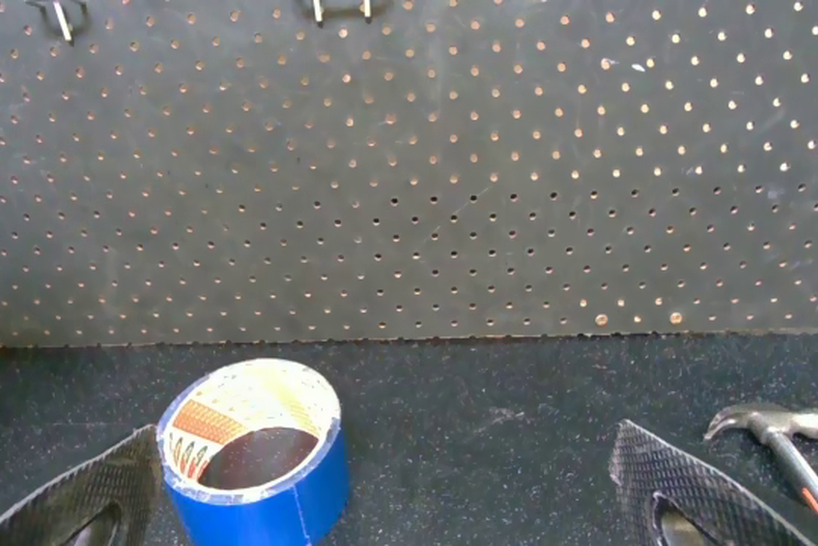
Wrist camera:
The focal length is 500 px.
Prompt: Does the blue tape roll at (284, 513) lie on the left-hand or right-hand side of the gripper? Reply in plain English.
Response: Left!

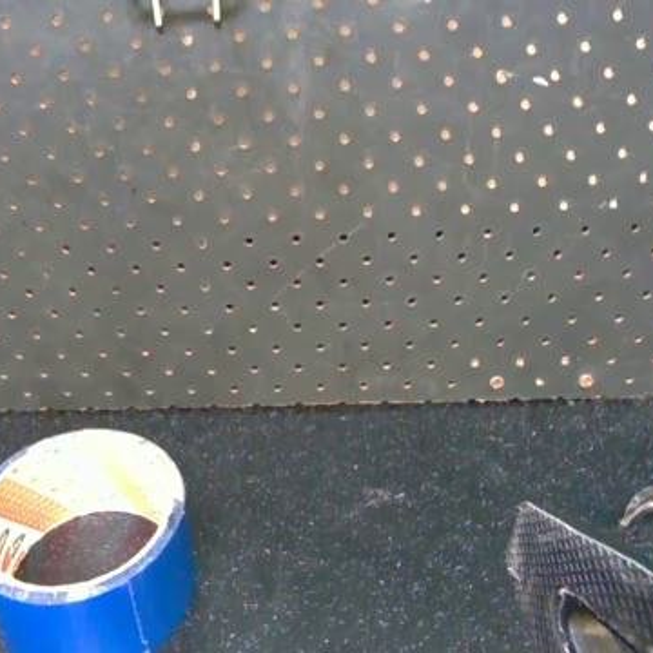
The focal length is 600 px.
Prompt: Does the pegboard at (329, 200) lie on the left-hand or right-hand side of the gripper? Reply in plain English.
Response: Right!

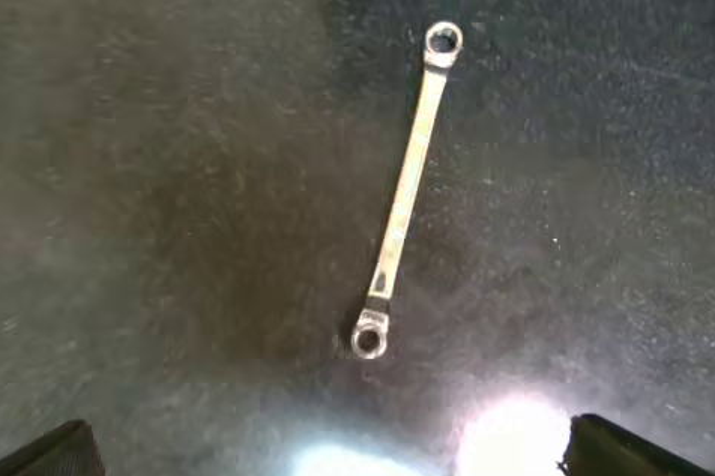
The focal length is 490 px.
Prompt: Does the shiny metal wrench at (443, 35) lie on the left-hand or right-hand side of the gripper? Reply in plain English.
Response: Right!

